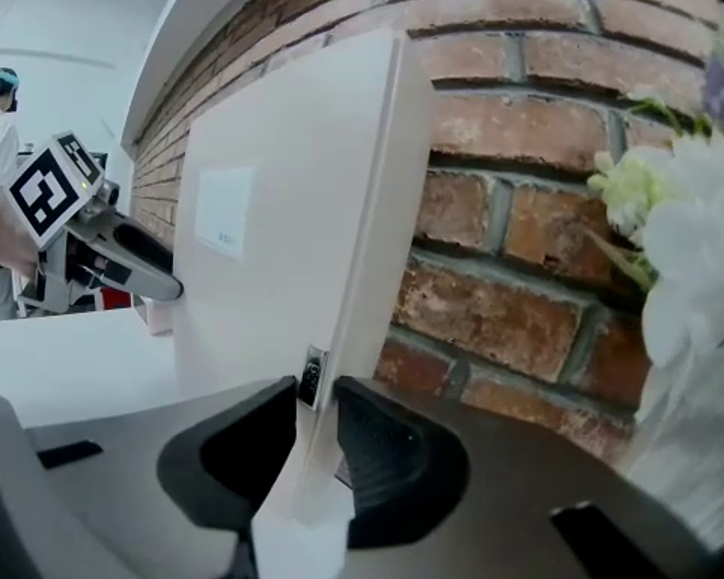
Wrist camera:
> Depth estimate for the thin box at [285, 226], please.
0.114 m
> Give the depth of the point at [152, 95] relative to the camera.
0.482 m
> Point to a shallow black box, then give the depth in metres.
not in this picture
> Report the depth value at the point at [377, 278].
0.113 m
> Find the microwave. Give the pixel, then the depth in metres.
no microwave in view
